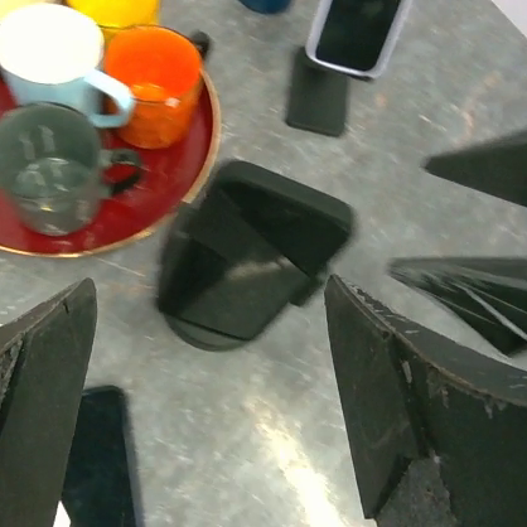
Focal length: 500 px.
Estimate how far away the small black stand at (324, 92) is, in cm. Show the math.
True size ≈ 6.8 cm
Opposite edges: (290, 88), (348, 96)
Size in pixels = √((348 - 290)² + (96 - 88)²) = 59 px
Depth = focal length · true size / size in pixels = 500 · 6.8 / 59 = 57.6 cm
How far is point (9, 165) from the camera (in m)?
0.410
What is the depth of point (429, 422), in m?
0.078
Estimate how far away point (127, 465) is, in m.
0.384
